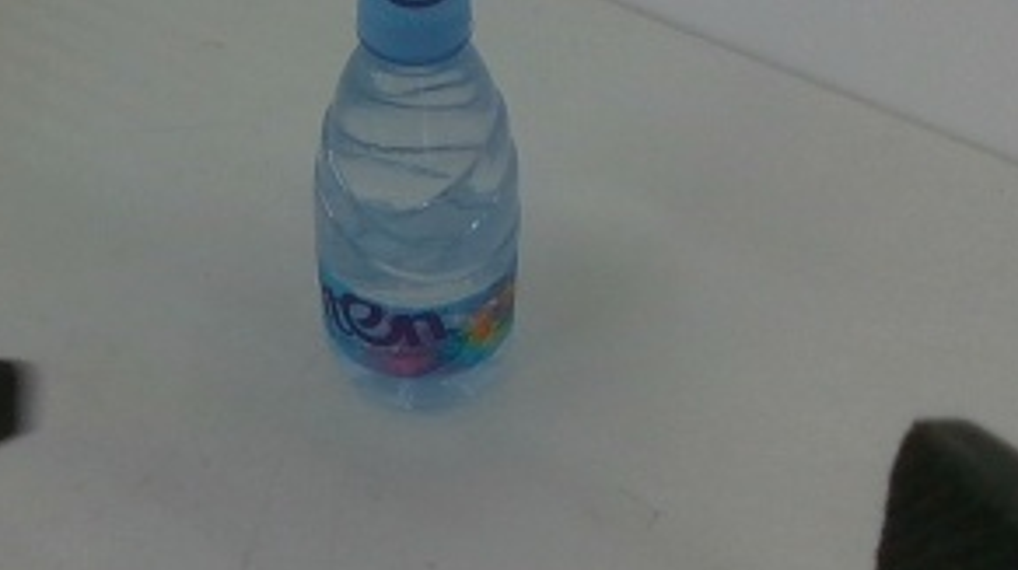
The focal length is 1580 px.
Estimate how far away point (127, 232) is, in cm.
59.2
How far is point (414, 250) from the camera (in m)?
0.47
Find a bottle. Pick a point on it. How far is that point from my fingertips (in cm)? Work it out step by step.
Where the fingertips would meet: at (385, 553), depth: about 11.9 cm
Bottle: at (418, 190), depth: about 45.8 cm
Forward = object depth - fingertip depth = 45.8 - 11.9 = 33.9 cm
Right of the fingertips: about 3.0 cm
Down from the fingertips: about -1.4 cm
Distance = sqrt(forward^2 + right^2 + down^2) = sqrt(33.9^2 + 3.0^2 + (-1.4)^2) = 34.1 cm
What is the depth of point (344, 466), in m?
0.52
